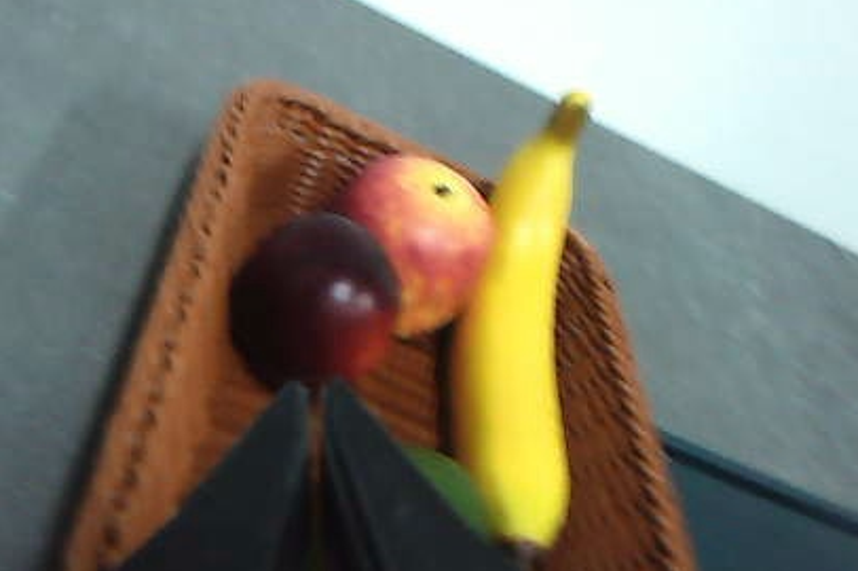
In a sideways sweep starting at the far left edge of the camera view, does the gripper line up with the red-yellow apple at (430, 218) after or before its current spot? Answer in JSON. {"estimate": "after"}
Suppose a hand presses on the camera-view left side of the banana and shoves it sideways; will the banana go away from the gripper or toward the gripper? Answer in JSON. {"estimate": "away from the gripper"}
